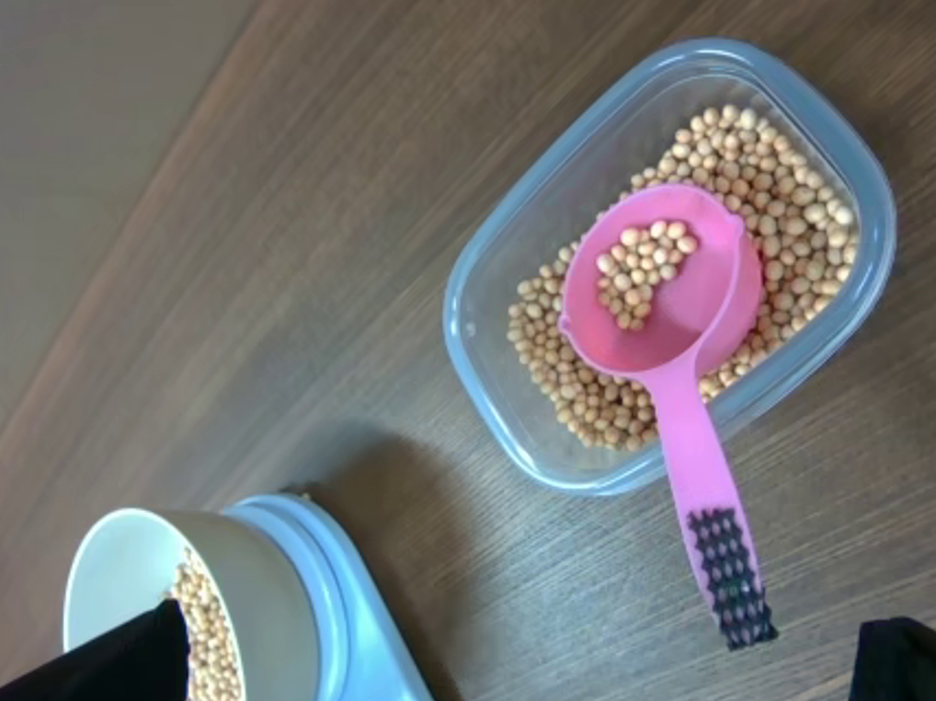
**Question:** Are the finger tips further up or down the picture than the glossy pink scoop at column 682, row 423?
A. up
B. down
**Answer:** B. down

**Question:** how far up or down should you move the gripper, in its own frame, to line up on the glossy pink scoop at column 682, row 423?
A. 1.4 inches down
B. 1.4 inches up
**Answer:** A. 1.4 inches down

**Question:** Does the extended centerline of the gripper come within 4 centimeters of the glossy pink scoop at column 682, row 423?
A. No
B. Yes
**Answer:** A. No

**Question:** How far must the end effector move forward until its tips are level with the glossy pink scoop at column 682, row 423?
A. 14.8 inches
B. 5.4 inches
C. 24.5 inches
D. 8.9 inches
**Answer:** B. 5.4 inches

